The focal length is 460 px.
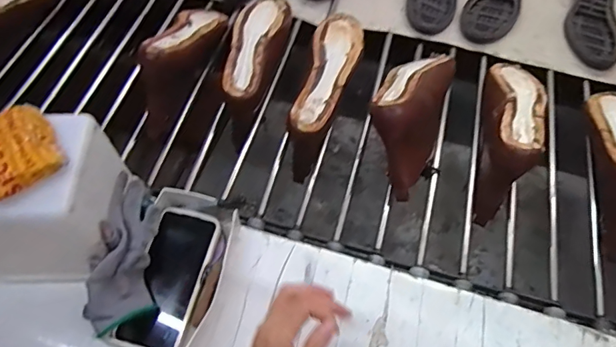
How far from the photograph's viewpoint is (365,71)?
95.3cm

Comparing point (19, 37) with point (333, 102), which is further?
point (19, 37)

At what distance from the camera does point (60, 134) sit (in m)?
0.490

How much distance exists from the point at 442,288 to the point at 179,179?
42.4 cm

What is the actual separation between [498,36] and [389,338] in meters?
0.605

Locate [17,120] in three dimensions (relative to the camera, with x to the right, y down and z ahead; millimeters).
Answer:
(-296, -54, 471)

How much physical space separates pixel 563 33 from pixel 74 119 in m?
0.828

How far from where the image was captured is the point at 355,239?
81.4 centimetres

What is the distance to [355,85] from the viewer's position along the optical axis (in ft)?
3.149

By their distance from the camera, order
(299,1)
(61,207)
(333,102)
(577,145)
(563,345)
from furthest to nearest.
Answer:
(299,1)
(577,145)
(333,102)
(563,345)
(61,207)

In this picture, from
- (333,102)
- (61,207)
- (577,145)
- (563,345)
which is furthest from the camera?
(577,145)

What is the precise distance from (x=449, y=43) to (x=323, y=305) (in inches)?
23.60

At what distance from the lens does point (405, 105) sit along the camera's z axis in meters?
0.625

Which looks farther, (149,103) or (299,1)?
(299,1)

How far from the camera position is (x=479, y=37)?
2.805 ft

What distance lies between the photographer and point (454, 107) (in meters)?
0.902

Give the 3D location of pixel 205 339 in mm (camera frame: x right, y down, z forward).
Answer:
(-120, 195, 542)

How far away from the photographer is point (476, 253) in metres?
0.801

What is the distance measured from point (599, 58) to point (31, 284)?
957 millimetres

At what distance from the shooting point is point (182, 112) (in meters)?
0.756

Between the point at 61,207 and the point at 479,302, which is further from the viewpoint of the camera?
the point at 479,302

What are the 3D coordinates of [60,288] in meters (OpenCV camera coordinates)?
(-0.305, 0.142, 0.570)

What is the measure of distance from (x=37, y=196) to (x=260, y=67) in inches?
15.51
